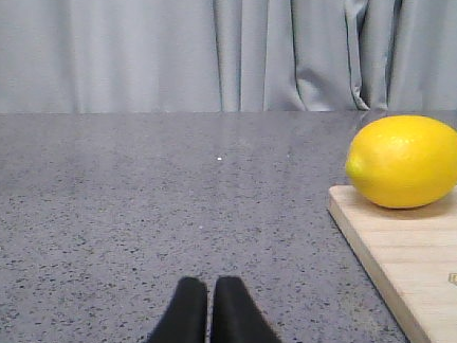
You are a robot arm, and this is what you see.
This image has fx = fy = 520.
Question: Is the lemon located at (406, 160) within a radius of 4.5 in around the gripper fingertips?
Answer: No

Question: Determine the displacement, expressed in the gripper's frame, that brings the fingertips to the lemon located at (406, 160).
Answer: 5.1 in right, 1.7 in down, 8.7 in forward

